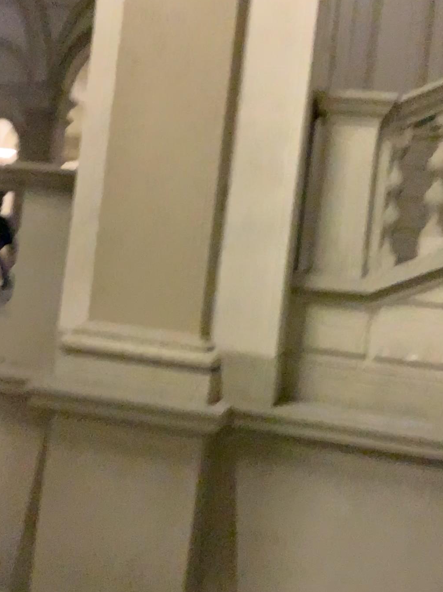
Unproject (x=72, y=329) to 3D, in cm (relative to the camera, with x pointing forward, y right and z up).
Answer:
(322, -68, -15)

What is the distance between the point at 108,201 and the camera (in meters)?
3.22

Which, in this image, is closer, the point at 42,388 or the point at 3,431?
the point at 42,388

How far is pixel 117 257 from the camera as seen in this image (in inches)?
126

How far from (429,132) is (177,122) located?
4.20 ft

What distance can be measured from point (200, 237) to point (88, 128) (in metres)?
0.81

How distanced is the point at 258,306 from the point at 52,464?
1157 mm

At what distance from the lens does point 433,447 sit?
3.13m

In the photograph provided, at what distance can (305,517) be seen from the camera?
10.4ft

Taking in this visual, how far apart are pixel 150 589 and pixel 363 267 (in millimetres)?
1778

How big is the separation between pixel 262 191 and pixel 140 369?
0.98m

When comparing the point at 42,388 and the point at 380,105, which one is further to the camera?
the point at 380,105

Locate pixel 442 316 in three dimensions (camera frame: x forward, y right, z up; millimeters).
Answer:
(3383, 1076, -99)

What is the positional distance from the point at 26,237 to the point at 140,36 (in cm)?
119

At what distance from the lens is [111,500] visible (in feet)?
10.2

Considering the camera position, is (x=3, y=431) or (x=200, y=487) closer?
(x=200, y=487)

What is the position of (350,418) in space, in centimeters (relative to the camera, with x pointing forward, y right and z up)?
(322, 60, -56)

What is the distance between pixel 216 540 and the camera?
3.26m

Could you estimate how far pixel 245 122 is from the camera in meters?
3.23

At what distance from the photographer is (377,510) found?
3121 mm

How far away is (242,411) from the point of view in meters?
3.17
